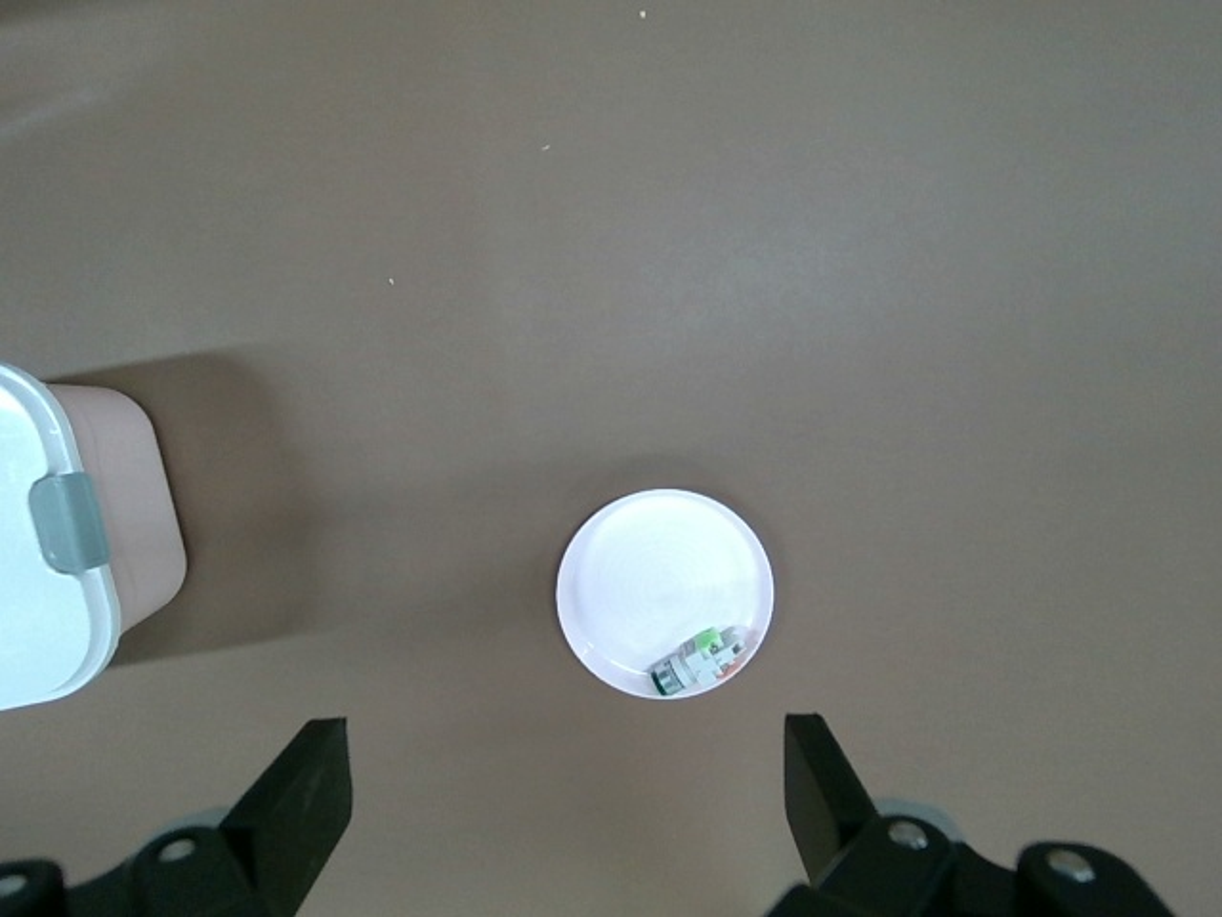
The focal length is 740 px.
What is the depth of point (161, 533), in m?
0.606
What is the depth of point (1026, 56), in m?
0.582
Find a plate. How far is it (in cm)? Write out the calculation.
Position in the image: (663, 564)
Edges: (558, 594), (772, 594)
Apparent size = 772 - 558 = 214 px
Physical size ≈ 18.4 cm
Depth = focal length * physical size / apparent size = 740 * 18.4 / 214 = 63.6 cm
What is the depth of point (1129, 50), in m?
0.580
